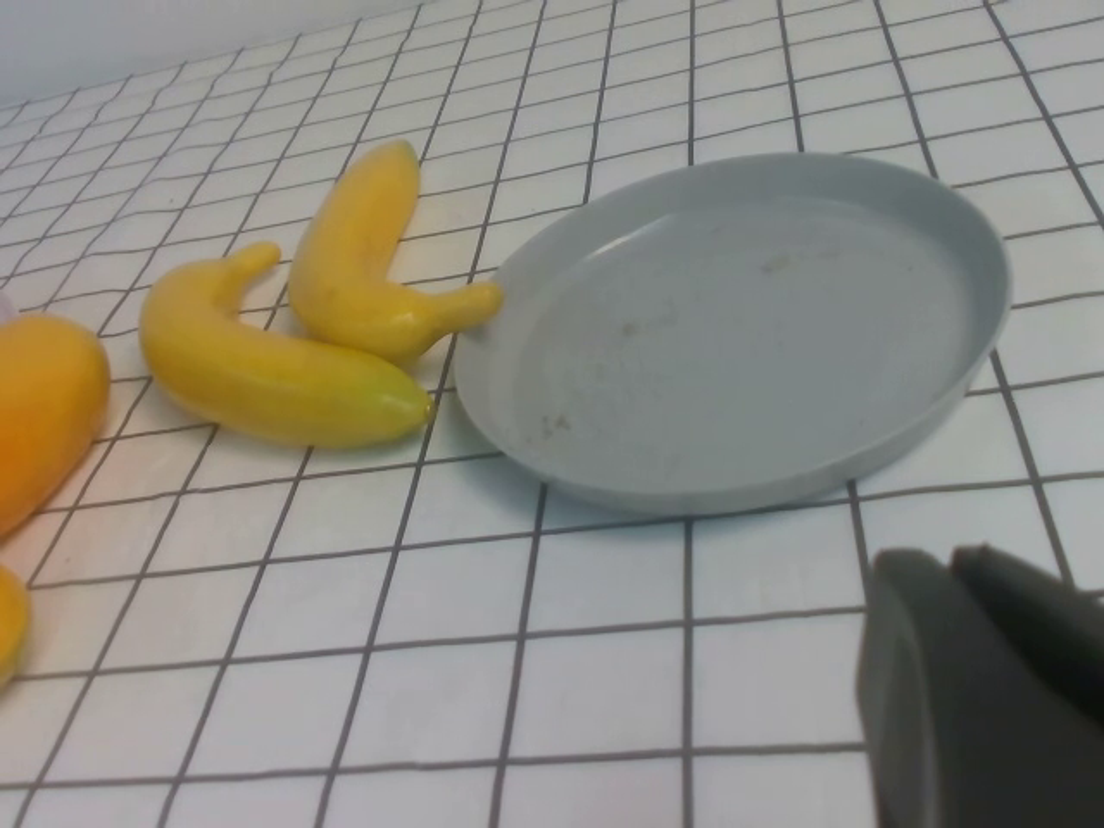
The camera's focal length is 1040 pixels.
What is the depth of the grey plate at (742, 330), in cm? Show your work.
Actual span ~ 18.6 cm
Edge pixels: (456, 385), (1009, 285)
Span in the image = sqrt((1009 - 456)**2 + (385 - 285)**2) = 562 px
Distance = focal length * actual span / span in the image = 1040 * 18.6 / 562 = 34.4 cm
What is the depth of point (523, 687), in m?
0.292
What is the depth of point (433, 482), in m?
0.369
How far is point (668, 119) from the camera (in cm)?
52.0
